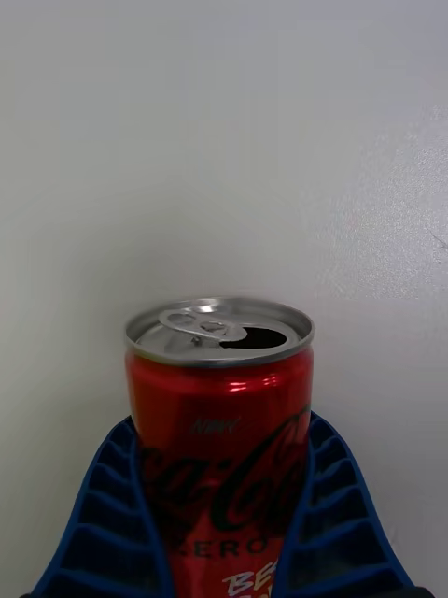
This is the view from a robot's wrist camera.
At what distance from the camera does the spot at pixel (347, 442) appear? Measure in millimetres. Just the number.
140
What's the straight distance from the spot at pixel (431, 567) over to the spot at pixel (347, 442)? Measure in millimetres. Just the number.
57
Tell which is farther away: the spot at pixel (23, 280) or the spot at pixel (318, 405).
spot at pixel (23, 280)
